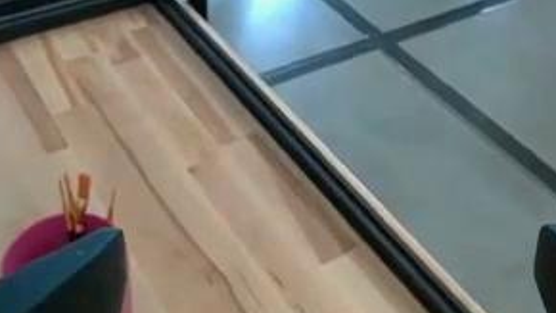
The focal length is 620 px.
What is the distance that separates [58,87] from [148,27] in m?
0.15

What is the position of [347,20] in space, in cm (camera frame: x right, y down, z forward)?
(26.4, -51.3, 235.2)

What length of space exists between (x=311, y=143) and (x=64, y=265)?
55.2 cm

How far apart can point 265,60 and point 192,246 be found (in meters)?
1.65

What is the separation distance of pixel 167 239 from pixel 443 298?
242 mm

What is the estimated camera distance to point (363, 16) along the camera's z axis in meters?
2.37

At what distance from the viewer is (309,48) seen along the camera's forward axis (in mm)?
2211

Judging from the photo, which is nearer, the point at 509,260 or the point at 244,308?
the point at 244,308

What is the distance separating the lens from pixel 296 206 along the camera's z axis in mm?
591

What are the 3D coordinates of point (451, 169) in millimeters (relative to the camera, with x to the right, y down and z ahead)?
(511, 39, 1835)

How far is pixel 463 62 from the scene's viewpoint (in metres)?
2.21

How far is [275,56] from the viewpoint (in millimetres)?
2164

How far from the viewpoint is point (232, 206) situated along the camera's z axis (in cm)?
58.6

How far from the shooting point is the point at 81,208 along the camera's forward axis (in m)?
0.41

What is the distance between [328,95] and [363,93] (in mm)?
117

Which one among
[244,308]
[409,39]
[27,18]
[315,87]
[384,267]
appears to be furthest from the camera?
[409,39]

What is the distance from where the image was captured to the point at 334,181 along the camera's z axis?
60.1 cm

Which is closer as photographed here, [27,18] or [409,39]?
[27,18]

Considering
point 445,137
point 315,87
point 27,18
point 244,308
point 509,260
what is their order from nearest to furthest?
point 244,308, point 27,18, point 509,260, point 445,137, point 315,87

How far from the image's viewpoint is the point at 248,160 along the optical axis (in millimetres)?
630

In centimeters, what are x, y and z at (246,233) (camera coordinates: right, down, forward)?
(-2.8, 6.9, 56.5)

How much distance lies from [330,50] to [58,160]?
1686 millimetres

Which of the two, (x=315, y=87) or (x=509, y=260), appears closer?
(x=509, y=260)
